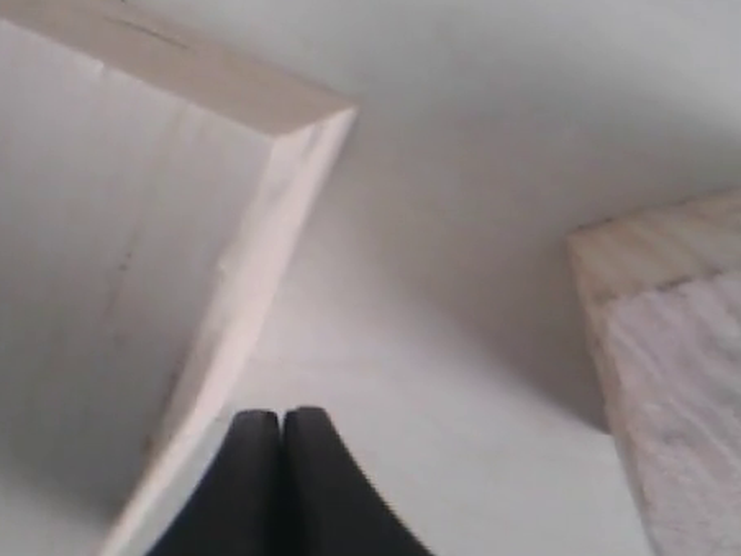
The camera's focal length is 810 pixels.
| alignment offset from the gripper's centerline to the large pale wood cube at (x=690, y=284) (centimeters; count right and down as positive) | (6.2, -2.5) |
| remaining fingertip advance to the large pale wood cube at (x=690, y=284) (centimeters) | 1.2 |
